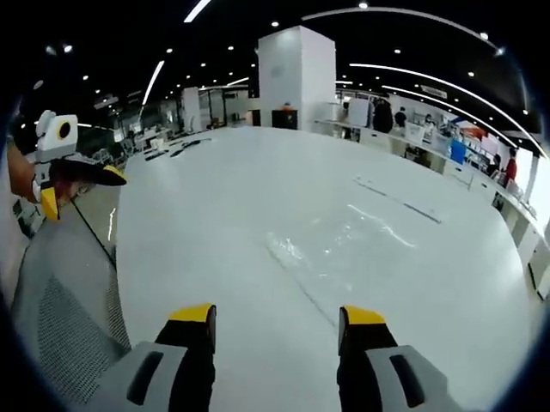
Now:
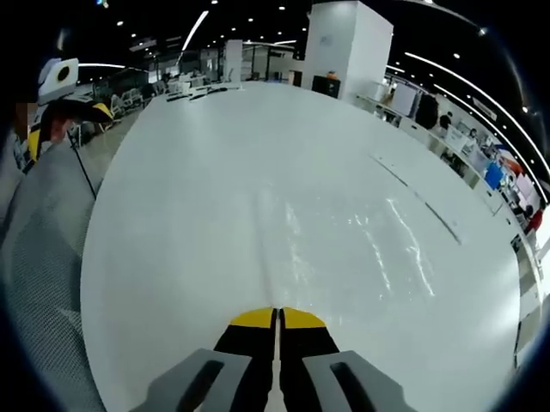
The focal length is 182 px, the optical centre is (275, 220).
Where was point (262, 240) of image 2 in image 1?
[294, 269]
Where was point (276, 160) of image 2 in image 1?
[275, 203]
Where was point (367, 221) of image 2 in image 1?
[361, 234]
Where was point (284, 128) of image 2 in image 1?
[268, 172]
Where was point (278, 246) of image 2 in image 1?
[308, 270]
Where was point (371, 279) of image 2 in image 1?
[381, 273]
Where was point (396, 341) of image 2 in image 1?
[417, 308]
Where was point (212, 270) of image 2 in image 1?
[265, 302]
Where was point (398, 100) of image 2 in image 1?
[353, 114]
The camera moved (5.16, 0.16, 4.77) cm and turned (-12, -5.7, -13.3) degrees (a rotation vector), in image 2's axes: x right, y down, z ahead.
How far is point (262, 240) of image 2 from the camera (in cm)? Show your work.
In image 1: (294, 269)
Lens distortion: small
Corrected for the turn = (294, 269) rotated by (12, 5.7, 13.3) degrees = (304, 235)
Disparity in x = 304 − 262 = 42 px
Pixels from centre = 304 − 275 = 29 px
Depth = (focal length × move right − pixels from centre × move ahead) ÷ disparity = (182 × 5.16 − 29 × 4.77) ÷ 42 = (939.12 − 138.33) ÷ 42 = 800.79 ÷ 42 = 19.1 cm
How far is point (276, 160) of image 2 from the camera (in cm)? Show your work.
In image 1: (275, 203)
Lens distortion: small
Corrected for the turn = (275, 203) rotated by (12, 5.7, 13.3) degrees = (302, 166)
Disparity in x = 302 − 276 = 26 px
Pixels from centre = 302 − 275 = 27 px
Depth = (focal length × move right − pixels from centre × move ahead) ÷ disparity = (182 × 5.16 − 27 × 4.77) ÷ 26 = (939.12 − 128.79) ÷ 26 = 810.33 ÷ 26 = 31.2 cm
